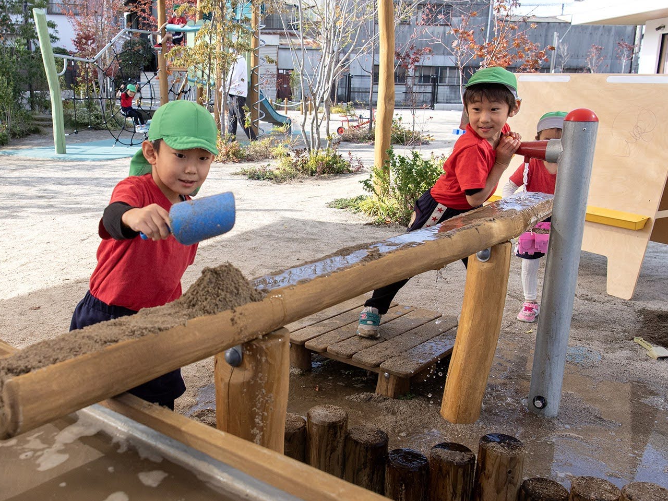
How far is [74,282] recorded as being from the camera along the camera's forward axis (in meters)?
4.56

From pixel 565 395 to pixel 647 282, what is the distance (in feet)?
7.59

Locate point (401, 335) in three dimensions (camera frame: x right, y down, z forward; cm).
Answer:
(33, 43, 338)

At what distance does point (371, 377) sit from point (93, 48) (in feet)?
61.3

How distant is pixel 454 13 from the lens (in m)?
33.2

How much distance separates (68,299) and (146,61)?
60.4 feet

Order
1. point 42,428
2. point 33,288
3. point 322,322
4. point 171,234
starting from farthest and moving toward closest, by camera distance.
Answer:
1. point 33,288
2. point 322,322
3. point 171,234
4. point 42,428

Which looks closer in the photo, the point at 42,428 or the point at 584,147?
the point at 42,428

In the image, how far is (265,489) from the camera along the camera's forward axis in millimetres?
1093

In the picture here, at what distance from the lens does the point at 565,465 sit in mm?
2553

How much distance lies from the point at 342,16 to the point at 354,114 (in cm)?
709

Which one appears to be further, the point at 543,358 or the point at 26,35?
the point at 26,35

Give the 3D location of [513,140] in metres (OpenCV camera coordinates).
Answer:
(0.78, -0.48, 3.01)

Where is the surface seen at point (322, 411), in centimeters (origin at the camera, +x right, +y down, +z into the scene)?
(-4, 52, 215)

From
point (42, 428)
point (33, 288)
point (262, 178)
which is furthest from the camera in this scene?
point (262, 178)

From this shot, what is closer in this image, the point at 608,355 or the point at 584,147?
the point at 584,147

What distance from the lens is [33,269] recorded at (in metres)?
4.88

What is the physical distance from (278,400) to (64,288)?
341cm

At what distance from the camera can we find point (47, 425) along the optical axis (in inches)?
55.7

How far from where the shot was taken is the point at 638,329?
4.09 metres

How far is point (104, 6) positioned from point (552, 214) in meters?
19.8

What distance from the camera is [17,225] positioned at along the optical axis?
6486 millimetres

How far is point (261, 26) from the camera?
46.7ft
